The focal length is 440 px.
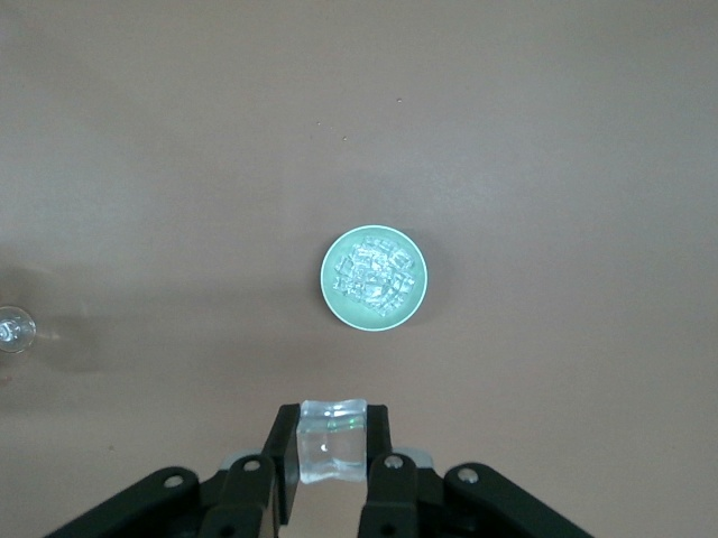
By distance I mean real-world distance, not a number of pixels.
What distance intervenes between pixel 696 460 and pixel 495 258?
41.2 cm

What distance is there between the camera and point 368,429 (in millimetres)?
138

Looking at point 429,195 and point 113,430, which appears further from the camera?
point 113,430

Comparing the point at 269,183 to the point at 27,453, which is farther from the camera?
the point at 27,453

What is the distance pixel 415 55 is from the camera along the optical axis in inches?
22.30

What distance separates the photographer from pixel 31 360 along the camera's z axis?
623 millimetres

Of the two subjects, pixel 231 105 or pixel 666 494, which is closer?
pixel 231 105

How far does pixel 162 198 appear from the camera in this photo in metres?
0.594

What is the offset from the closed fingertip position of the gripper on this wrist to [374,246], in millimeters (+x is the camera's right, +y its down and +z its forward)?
(27, -92, 406)

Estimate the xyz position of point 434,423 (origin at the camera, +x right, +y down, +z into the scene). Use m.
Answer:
(0.104, 0.217, 0.618)

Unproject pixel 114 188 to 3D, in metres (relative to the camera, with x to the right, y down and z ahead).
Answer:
(-0.340, -0.113, 0.594)

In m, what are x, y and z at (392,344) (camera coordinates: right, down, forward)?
(0.043, 0.103, 0.607)

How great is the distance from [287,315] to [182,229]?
0.617ft

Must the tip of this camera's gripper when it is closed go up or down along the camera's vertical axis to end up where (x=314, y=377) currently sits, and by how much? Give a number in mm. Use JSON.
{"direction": "down", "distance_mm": 91}

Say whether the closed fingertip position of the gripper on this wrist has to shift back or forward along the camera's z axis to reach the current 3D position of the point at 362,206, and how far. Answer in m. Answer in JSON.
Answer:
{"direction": "forward", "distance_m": 0.425}

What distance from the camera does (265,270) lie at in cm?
60.1

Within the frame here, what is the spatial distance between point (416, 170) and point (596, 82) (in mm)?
261

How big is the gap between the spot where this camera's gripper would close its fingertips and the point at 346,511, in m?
0.557

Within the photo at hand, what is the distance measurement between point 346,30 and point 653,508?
0.797 meters

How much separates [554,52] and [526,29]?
0.154 ft

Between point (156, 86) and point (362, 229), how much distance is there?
341mm

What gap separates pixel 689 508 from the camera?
0.622m

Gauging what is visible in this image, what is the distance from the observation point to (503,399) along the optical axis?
61.1cm

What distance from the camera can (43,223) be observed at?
601 mm

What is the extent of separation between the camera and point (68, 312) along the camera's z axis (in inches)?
24.17
